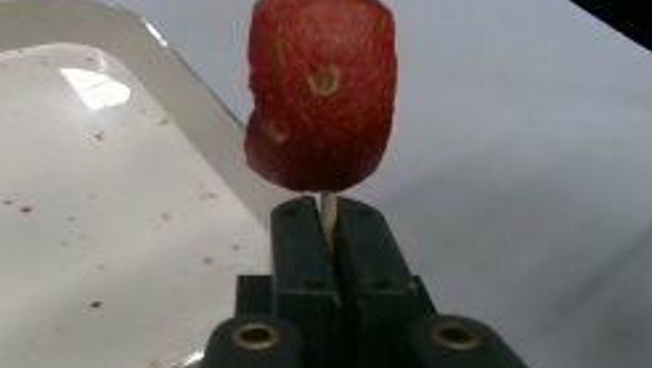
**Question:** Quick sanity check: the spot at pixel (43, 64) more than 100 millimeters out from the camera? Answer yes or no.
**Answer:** yes

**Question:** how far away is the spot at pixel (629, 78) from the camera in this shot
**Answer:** around 364 millimeters

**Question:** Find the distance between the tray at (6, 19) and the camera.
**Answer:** around 195 millimeters

